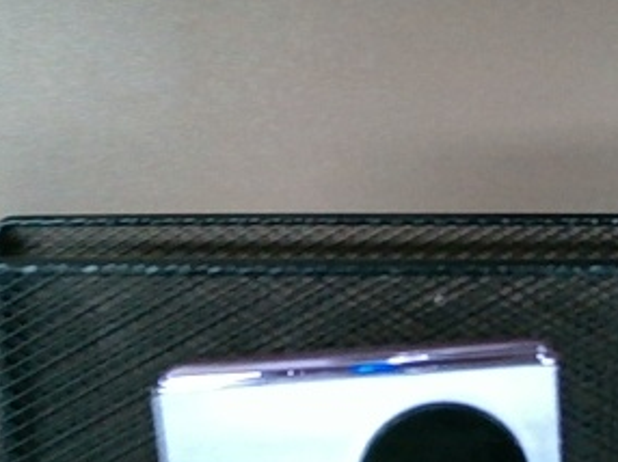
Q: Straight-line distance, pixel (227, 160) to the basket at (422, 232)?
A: 5.7 centimeters
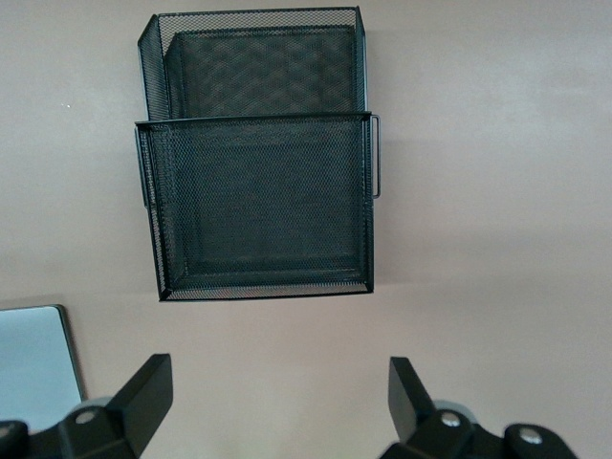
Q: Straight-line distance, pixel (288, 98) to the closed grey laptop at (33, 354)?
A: 56.9 centimeters
